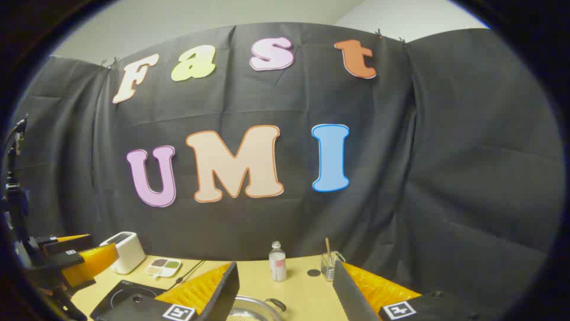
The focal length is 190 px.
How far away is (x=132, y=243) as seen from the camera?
595mm

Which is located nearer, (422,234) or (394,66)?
(422,234)

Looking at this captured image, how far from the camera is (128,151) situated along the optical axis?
0.68 m

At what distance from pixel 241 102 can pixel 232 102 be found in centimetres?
3.9

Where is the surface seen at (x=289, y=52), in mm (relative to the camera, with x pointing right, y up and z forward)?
(18, 565, 736)

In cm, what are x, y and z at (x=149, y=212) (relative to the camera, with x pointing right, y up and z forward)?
(-64.5, -25.4, 69.6)

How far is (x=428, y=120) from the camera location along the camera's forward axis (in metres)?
0.63

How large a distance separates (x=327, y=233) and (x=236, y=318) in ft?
1.83

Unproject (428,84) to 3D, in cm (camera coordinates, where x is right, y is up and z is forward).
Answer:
(63.6, 41.9, 60.9)

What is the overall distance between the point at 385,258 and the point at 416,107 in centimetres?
87.6

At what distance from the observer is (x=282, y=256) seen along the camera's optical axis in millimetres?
585

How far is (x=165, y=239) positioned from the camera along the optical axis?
70.6 cm

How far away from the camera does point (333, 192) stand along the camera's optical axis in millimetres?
776

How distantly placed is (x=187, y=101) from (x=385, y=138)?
0.86 m

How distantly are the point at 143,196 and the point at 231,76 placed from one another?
728 mm

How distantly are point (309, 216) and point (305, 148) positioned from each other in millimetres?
326

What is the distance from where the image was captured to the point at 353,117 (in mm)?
750

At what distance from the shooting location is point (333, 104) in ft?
2.44

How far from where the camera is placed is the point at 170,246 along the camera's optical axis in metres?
0.71

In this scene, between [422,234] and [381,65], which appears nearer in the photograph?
[422,234]
